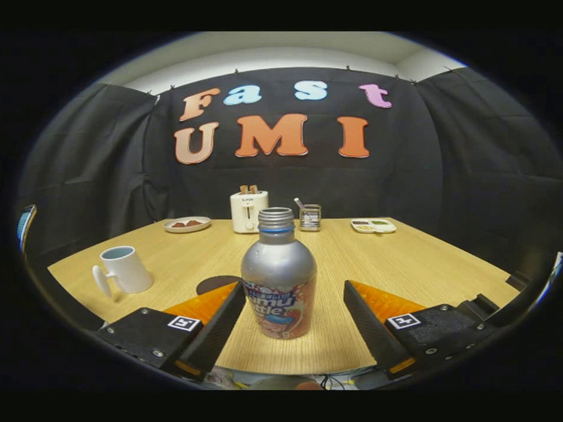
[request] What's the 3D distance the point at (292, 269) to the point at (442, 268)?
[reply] About 369 mm
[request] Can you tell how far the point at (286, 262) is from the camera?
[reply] About 145 mm
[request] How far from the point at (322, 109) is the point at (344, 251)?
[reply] About 764 mm
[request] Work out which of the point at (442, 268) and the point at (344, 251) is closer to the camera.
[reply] The point at (442, 268)
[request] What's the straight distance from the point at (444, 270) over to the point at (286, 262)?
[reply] About 370 mm
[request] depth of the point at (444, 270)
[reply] About 262 mm
